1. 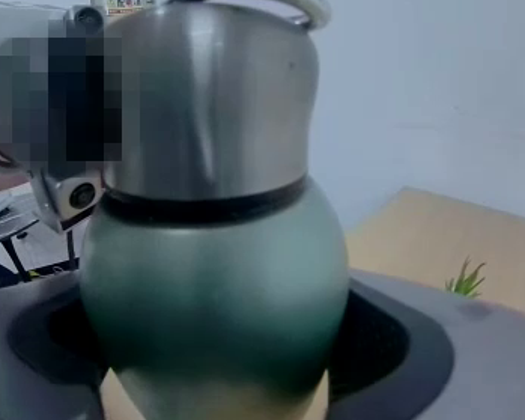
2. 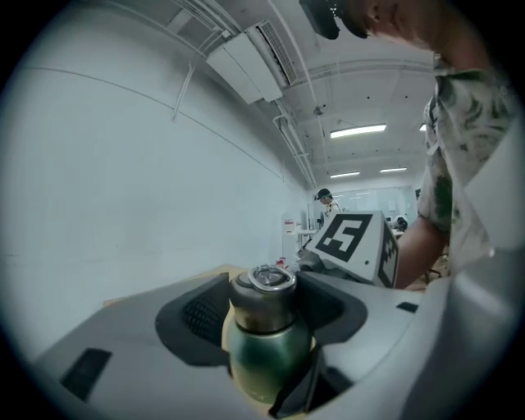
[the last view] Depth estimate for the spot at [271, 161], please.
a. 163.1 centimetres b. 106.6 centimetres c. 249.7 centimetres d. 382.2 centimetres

c

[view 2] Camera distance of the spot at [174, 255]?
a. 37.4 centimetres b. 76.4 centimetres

b

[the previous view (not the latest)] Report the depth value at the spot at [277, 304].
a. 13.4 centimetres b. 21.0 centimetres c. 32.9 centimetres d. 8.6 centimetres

d

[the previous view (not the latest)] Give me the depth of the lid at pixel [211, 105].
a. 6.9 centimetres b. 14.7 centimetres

a

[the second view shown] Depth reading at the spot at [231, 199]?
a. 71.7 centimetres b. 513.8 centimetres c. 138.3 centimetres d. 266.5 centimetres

c

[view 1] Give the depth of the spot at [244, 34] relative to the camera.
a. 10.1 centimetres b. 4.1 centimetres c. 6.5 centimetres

c

